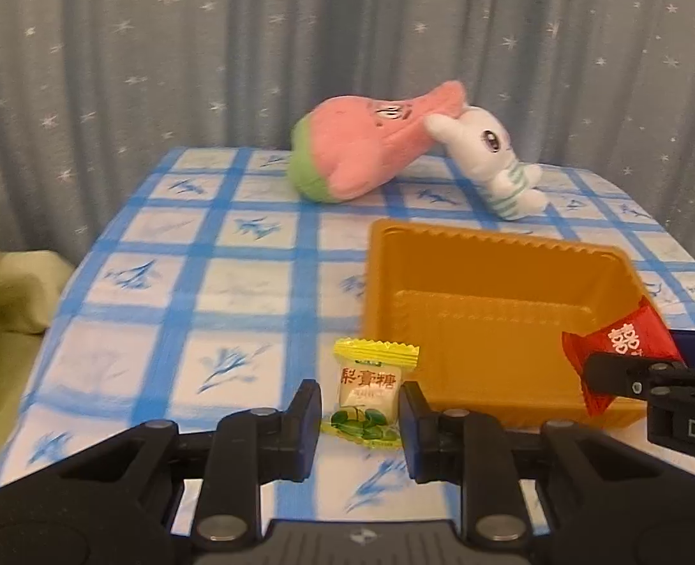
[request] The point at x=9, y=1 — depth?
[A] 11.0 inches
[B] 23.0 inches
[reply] [B] 23.0 inches
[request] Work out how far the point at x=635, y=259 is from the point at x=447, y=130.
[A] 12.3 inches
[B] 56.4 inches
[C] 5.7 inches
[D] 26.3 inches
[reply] [A] 12.3 inches
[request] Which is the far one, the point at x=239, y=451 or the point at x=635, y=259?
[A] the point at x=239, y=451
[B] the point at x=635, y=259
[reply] [B] the point at x=635, y=259
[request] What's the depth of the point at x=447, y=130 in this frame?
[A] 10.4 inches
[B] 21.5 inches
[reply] [B] 21.5 inches
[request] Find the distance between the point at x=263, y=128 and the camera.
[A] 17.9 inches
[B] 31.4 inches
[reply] [B] 31.4 inches
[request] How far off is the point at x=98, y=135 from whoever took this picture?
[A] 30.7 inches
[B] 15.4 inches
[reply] [A] 30.7 inches
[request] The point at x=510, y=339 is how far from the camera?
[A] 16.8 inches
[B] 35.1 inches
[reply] [A] 16.8 inches
